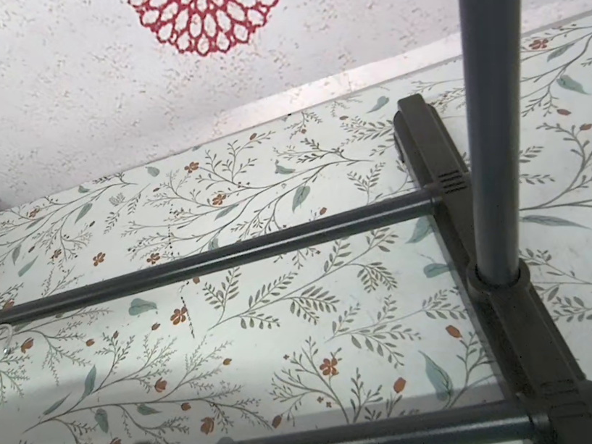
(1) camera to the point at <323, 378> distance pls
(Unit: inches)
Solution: About 14.2 in
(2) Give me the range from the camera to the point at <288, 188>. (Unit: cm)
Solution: About 49.9 cm
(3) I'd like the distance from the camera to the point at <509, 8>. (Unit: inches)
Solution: About 8.5 in
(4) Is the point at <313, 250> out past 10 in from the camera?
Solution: Yes
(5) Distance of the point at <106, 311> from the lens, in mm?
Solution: About 459 mm
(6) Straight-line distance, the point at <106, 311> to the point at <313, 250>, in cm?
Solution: About 21.0 cm
